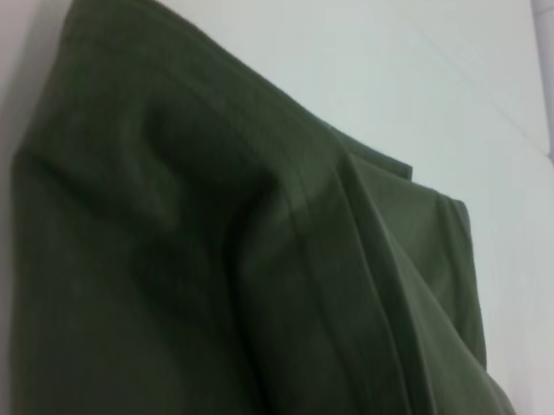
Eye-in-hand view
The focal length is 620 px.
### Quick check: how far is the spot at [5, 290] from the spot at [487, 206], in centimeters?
~40.9 cm

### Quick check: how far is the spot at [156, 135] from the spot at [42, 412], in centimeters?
~8.3 cm

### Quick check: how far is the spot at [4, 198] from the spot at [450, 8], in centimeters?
~43.8 cm

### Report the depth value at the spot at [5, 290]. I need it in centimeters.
~16.8 cm

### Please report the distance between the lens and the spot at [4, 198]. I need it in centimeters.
~17.2 cm

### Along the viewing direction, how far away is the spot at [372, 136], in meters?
~0.357 m

